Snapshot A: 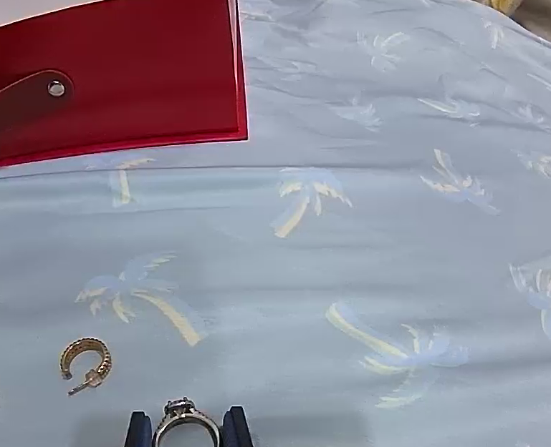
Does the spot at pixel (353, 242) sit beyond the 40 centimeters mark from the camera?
no

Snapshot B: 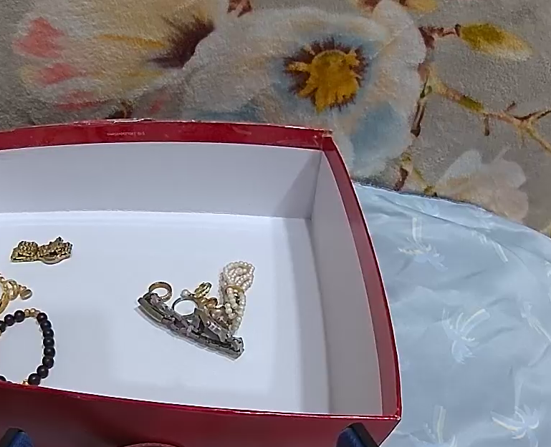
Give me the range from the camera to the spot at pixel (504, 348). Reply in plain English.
32.9 centimeters or so.

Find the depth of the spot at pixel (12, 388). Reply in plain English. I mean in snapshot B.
The spot at pixel (12, 388) sits about 14.5 centimeters away.

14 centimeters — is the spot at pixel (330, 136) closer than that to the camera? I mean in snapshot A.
no

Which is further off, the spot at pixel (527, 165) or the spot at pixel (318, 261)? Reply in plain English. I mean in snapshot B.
The spot at pixel (527, 165).

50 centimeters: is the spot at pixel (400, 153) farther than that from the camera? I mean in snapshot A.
no

